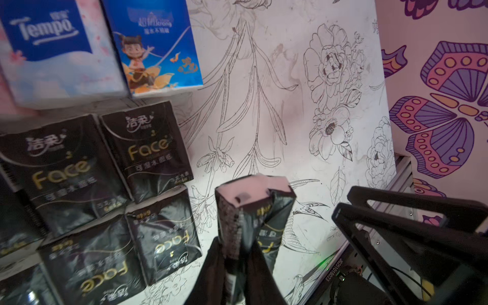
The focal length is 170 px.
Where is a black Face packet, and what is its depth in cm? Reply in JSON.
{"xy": [58, 159], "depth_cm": 9.9}
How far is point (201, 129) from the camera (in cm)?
16.0
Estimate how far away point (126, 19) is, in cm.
10.1
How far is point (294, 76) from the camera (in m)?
0.204
